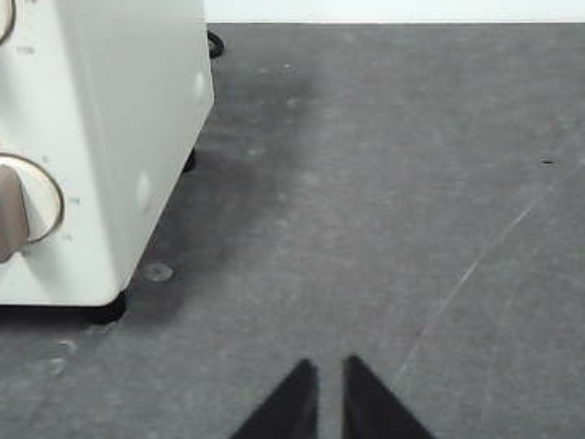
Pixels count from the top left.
> From where the camera sits, does point (559,404) lie nearer than point (448,230)? Reply YES or NO.
YES.
> Camera-wise, point (216,332) or point (20,15), which is closer?
Point (20,15).
> Need depth of point (135,294) from the camera.
35.3 cm.
> Depth-wise, point (20,240) or point (545,318): which comes first?
Point (20,240).
> Taking depth into account, what's the distance between point (20,15) and point (448,230)?
23.9 cm.
> How long would a straight line from point (135,294) to point (216,332) be?
5.0 cm.
